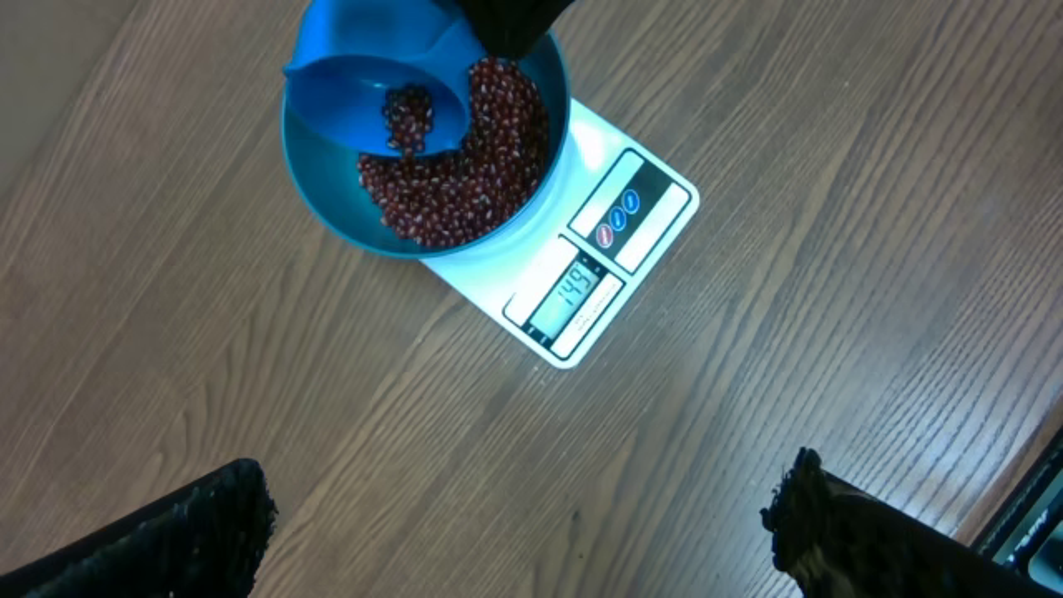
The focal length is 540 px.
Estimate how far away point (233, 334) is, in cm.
41.7
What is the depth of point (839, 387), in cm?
35.0
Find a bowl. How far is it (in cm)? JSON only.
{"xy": [323, 163], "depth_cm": 33.1}
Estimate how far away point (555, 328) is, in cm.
36.3
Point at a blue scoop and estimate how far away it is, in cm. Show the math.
Position in the image: (377, 47)
Edge pixels: (288, 78), (469, 78)
Apparent span = 469 - 288 = 181 px
True span: about 8.1 cm
Distance from the camera = focal length * true span / apparent span = 540 * 8.1 / 181 = 24.2 cm
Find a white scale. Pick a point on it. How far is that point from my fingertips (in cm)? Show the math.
Where the fingertips would meet: pixel (528, 491), depth: about 9.5 cm
White scale: pixel (552, 276), depth: about 36.4 cm
Forward = object depth - fingertip depth = 36.4 - 9.5 = 26.9 cm
Right of the fingertips: about 1.3 cm
Down from the fingertips: about -5.0 cm
Straight-line distance = sqrt(forward^2 + right^2 + down^2) = sqrt(26.9^2 + 1.3^2 + (-5.0)^2) = 27.4 cm
